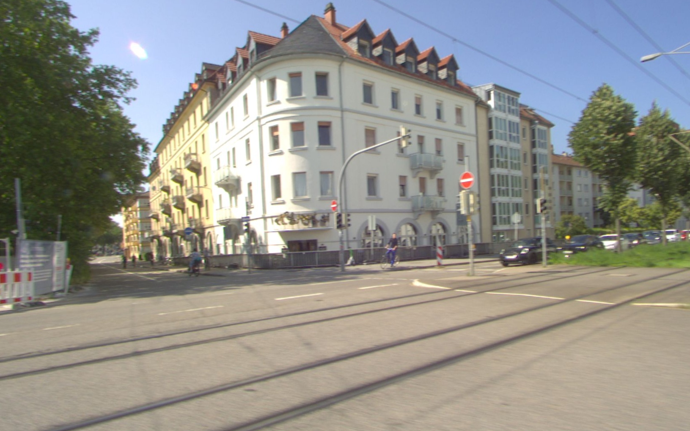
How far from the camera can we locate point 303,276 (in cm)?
2045

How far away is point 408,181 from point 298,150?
9756 millimetres

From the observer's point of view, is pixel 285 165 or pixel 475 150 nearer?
pixel 285 165

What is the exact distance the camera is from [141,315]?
9.14 meters

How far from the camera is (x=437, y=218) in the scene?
36.2 meters

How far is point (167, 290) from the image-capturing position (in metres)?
15.8

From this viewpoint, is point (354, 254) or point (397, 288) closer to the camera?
point (397, 288)

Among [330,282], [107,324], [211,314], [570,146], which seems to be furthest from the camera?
[570,146]

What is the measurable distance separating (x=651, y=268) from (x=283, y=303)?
48.0ft

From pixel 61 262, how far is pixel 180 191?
4473 cm

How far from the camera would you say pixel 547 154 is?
47822mm

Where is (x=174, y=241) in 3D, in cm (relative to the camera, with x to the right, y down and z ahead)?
(-2545, 375, 6350)

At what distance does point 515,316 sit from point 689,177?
41776 millimetres

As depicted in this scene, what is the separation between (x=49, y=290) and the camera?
572 inches

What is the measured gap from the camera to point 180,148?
186 ft

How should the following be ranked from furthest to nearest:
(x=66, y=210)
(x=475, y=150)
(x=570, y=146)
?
(x=475, y=150) → (x=570, y=146) → (x=66, y=210)

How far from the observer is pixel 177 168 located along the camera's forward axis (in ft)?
199

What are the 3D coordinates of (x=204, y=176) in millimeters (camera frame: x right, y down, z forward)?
(-15422, -4042, 46653)

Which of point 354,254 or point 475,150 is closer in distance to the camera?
point 354,254

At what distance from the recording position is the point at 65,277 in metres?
16.2

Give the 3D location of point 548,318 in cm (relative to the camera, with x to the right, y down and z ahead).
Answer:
(351, 171, 695)

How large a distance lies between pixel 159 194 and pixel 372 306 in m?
72.6

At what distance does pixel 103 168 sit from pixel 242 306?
18099mm
